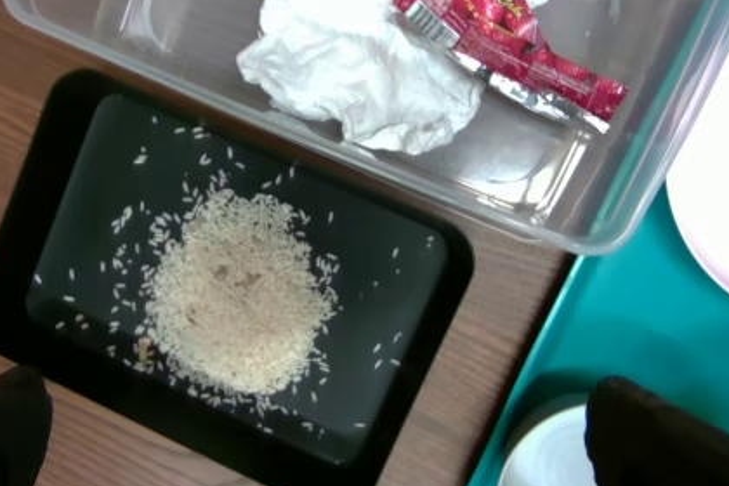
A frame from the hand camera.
Q: How far to go forward till I'm level with the red wrapper located at 460,0, in millimetres?
A: 260
Q: Give the lateral move that would center the gripper on the red wrapper located at 460,0. Give it in millimetres. Positive means left.
A: -77
